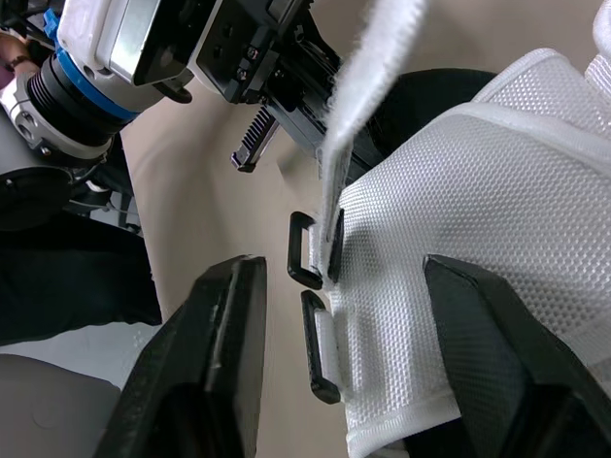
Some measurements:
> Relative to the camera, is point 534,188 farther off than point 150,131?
no
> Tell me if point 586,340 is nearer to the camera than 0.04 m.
no
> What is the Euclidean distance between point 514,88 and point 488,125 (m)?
0.015
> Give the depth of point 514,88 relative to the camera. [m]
0.117
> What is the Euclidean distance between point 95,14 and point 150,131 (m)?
0.283
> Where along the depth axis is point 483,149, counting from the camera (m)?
0.113
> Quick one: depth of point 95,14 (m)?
0.119
